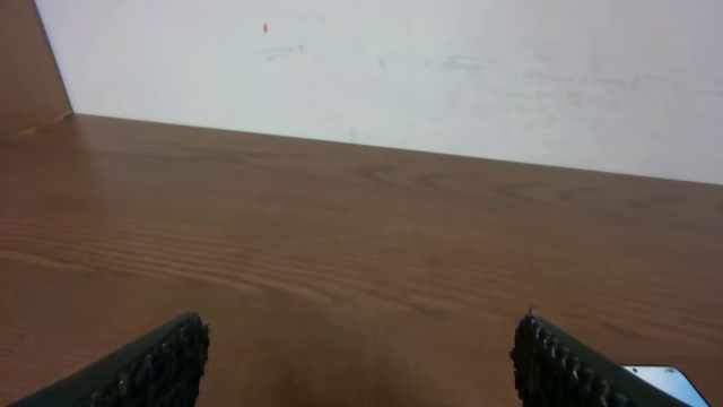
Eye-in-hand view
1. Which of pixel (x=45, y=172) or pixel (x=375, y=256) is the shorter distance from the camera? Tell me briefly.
Going with pixel (x=375, y=256).
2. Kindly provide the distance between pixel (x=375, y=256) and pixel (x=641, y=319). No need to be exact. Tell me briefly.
About 25 cm.
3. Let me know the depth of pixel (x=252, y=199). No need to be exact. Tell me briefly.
Roughly 45 cm.
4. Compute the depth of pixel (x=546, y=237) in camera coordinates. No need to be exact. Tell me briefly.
Close to 43 cm.
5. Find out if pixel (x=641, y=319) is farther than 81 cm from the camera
no
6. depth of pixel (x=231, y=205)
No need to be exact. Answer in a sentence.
Its depth is about 43 cm.
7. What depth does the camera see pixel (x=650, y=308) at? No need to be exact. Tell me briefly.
34 cm from the camera.
